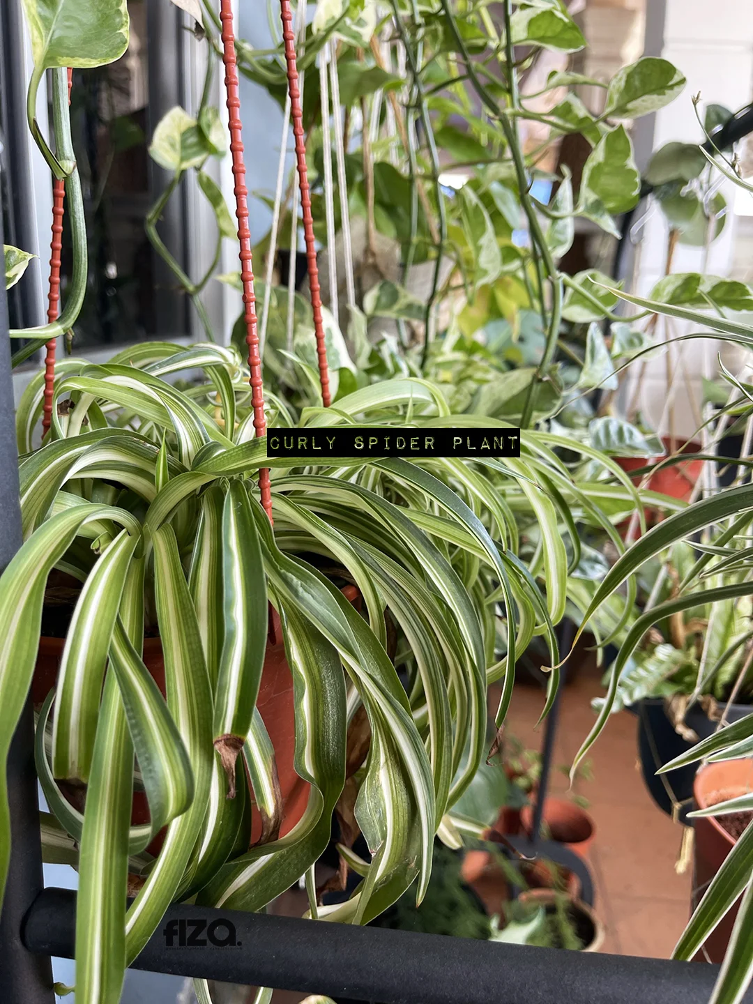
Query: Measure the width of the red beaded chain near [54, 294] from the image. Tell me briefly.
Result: Around 0.5 cm, I'd say.
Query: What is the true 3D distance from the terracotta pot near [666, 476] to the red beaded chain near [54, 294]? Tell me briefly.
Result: About 76.7 cm apart.
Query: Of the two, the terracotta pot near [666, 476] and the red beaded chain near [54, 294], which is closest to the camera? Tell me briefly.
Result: Should be the red beaded chain.
